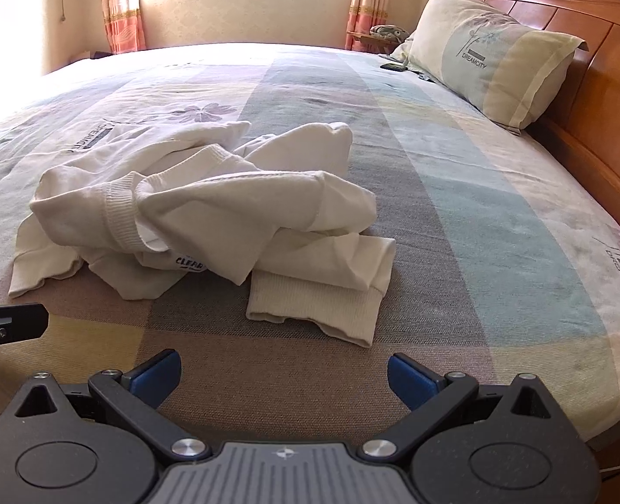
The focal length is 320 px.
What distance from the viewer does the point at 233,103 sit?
0.504 meters

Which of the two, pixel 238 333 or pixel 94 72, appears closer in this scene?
pixel 238 333

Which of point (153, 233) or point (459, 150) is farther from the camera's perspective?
point (459, 150)

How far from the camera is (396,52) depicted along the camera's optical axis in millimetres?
1359

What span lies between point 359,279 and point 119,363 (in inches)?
6.36

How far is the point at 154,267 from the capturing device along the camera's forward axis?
0.623ft

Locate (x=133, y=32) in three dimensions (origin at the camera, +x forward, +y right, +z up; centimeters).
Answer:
(178.5, -129.8, 174.0)

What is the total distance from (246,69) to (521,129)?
0.745 metres

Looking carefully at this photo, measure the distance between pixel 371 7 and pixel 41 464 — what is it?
259.9cm

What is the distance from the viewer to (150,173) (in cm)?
19.6

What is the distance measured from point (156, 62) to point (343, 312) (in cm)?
107.4

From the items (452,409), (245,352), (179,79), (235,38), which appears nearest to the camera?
(452,409)

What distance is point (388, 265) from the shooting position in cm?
23.4

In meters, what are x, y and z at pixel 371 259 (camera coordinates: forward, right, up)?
(0.227, 0.043, -0.005)

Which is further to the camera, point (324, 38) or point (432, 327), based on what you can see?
point (324, 38)

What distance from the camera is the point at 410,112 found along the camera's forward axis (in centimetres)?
57.3

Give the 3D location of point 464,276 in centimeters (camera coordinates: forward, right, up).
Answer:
(25.2, 13.1, -1.8)

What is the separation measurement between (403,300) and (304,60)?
946 mm

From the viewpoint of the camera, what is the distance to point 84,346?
170mm

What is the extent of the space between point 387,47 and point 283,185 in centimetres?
192.6

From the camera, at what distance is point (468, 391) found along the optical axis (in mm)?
76

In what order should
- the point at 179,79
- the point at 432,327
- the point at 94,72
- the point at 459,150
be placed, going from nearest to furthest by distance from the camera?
the point at 432,327, the point at 459,150, the point at 179,79, the point at 94,72

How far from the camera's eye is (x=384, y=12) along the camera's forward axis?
1869 millimetres
